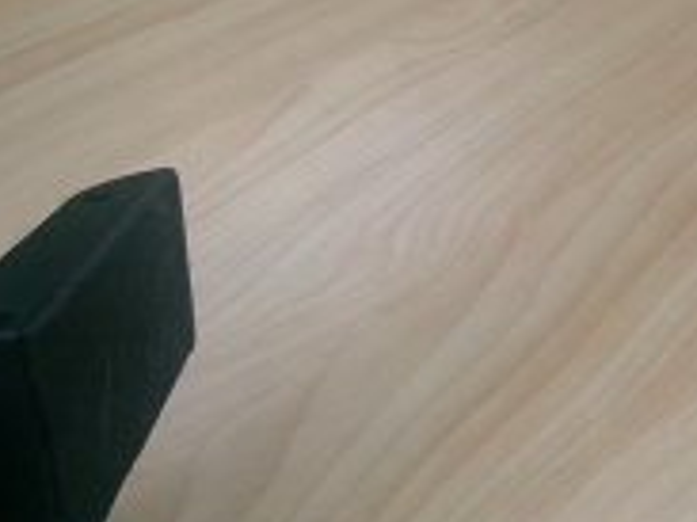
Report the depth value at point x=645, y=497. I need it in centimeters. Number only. 26.3
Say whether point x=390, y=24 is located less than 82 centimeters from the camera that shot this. yes
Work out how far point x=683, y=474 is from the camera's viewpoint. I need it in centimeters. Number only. 26.7
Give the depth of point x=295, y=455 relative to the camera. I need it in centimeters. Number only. 26.1
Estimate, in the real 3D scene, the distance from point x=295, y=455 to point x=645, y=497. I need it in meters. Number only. 0.114
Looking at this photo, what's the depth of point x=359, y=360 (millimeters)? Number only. 276
